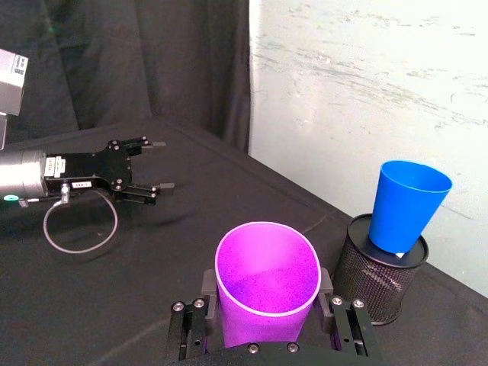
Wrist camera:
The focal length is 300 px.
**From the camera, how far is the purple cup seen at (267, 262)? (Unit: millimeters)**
173

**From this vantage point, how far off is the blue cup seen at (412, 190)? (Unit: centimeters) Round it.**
26

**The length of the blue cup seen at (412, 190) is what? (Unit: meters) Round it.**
0.09

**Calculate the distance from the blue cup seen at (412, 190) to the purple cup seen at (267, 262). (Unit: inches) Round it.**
7

